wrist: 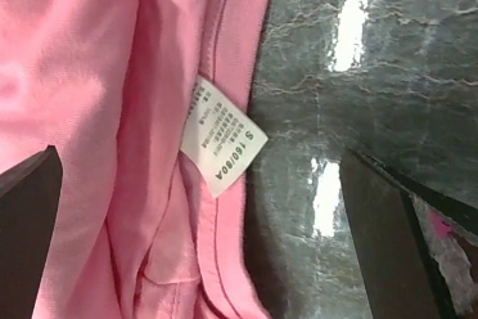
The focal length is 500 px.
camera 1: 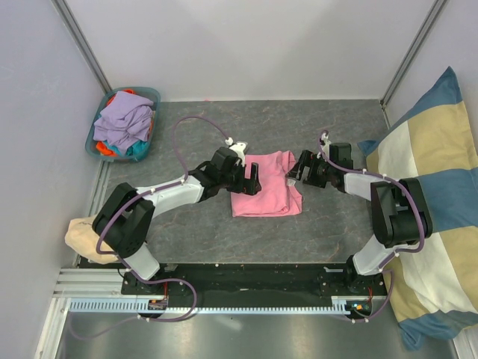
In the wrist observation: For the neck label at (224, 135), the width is 2.9 centimetres.
